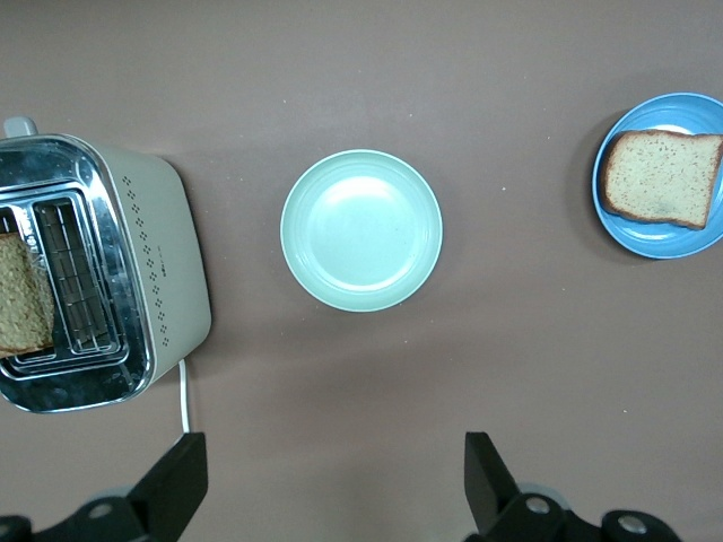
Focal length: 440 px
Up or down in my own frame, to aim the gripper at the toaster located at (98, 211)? up
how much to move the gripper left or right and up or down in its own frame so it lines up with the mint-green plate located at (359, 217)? right: 0.3 cm, up: 10.1 cm
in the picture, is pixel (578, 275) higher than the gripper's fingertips yes
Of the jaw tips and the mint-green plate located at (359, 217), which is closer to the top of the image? the mint-green plate located at (359, 217)
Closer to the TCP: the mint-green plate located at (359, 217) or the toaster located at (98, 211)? toaster
